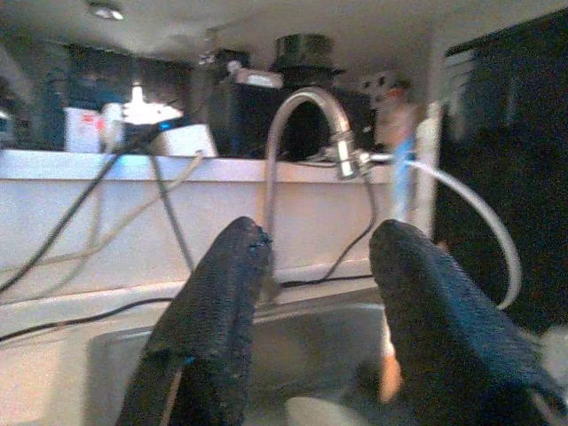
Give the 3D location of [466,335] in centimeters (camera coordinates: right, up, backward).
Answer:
(3.1, -2.1, -6.0)

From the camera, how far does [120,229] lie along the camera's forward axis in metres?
0.519

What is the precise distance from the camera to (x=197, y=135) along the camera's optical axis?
521mm

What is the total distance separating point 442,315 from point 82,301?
557mm

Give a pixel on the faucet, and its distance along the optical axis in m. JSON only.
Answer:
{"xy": [345, 154], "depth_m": 0.410}

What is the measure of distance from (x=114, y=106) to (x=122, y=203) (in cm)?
13.6

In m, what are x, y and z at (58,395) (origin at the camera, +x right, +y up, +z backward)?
(-0.228, -0.181, -0.357)

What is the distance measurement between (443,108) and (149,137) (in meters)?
0.513

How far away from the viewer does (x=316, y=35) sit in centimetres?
80.0

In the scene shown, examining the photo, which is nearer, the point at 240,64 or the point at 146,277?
the point at 146,277

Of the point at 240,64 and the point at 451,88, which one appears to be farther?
the point at 240,64

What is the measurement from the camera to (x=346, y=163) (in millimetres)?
409

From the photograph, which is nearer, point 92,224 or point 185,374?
point 185,374

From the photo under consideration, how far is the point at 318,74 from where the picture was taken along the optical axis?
79.7 cm

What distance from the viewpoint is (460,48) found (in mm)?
622

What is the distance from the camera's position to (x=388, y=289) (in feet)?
0.293

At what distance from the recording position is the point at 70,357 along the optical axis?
423 mm

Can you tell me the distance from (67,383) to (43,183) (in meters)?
0.255
